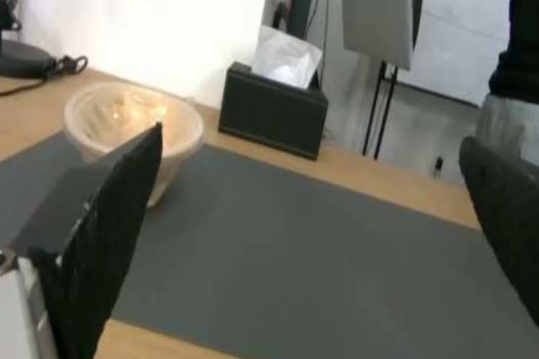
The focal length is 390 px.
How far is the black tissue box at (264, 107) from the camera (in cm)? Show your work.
True size ≈ 19.1 cm
Edge pixels: (223, 95), (323, 126)
Size in the image = √((323 - 223)² + (126 - 95)²) = 105 px
Distance from the camera = focal length · true size / size in the image = 390 · 19.1 / 105 = 70.9 cm
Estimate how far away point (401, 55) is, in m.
1.805
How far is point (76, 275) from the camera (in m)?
0.079
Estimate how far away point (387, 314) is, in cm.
37.8
